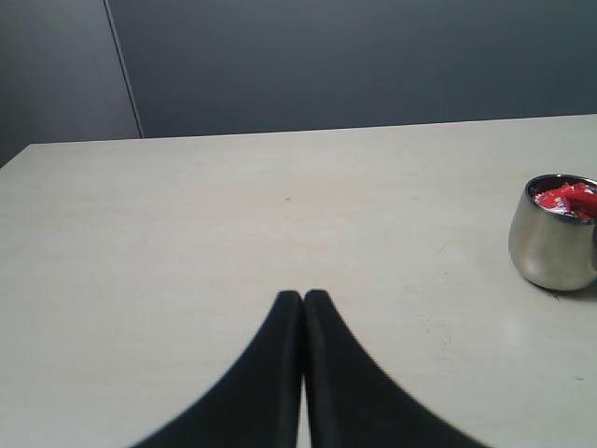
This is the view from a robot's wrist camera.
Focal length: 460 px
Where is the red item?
Inside the metal container
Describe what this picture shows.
A mostly bare, pale tabletop with a shiny metal container holding something red at its right side, a dark grey surface behind it, and dark gripper fingers at the bottom.
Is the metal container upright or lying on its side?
The metal container is standing upright.
Roughly how much farther back than the spot at pixel 452,435 is the cup at 550,245? [centimeters] Format: JSON
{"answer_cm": 31.2}
